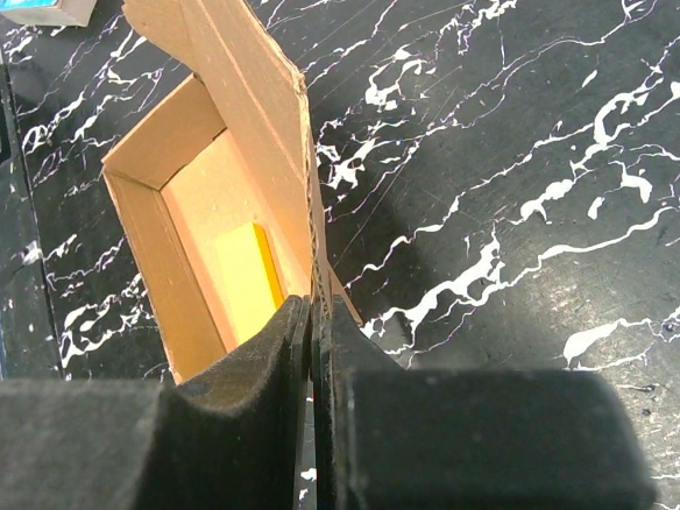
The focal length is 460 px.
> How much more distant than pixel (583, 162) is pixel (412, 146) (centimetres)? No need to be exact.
approximately 4 cm
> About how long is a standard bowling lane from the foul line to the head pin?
It is about 18 metres, or 60 feet, long.
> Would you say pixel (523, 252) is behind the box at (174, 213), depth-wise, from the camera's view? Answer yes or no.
no
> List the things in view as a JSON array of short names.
["cardboard box", "yellow block", "black gripper fingers", "black and white marbled surface", "partly visible box with a blue top"]
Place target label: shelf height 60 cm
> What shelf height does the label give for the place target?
60 cm
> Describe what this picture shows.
A dark gripper is at an open cardboard box with a yellow block inside, on a black surface with white marble-like veins.
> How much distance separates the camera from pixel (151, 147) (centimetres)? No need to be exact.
approximately 31 cm
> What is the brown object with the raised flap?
An open cardboard box
